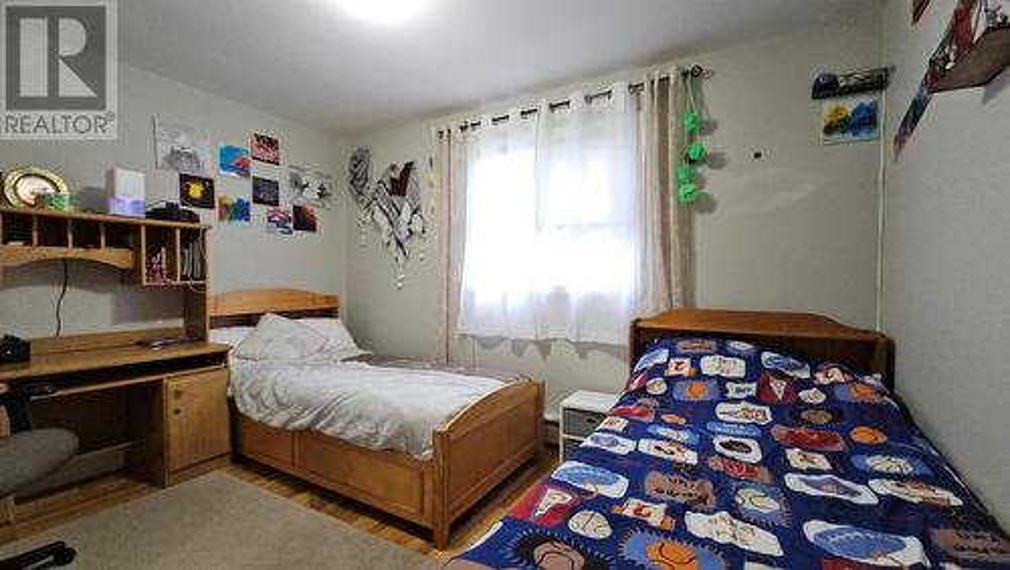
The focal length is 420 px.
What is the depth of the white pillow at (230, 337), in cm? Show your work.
Edge pixels: (208, 334), (251, 330)
Physical size ≈ 30.6 cm
Size in the image = sqrt((251 - 208)^2 + (334 - 330)^2) = 43 px
Depth = focal length * physical size / size in the image = 420 * 30.6 / 43 = 298.9 cm
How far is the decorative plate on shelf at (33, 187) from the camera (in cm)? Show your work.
Edge pixels: (2, 194), (63, 178)
Physical size ≈ 32.8 cm
Size in the image = sqrt((63 - 2)^2 + (194 - 178)^2) = 63 px
Depth = focal length * physical size / size in the image = 420 * 32.8 / 63 = 218.7 cm
